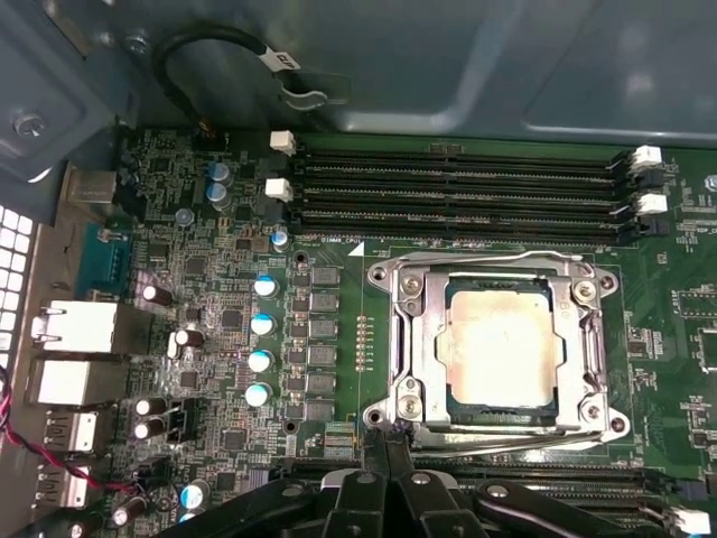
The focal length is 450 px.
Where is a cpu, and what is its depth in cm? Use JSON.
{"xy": [499, 351], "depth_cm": 17.0}
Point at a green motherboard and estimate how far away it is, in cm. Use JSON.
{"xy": [225, 258], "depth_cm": 18.4}
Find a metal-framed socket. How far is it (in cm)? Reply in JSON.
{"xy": [409, 337], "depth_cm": 17.4}
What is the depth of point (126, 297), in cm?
18.0
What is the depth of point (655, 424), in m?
0.173
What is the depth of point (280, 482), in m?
0.106
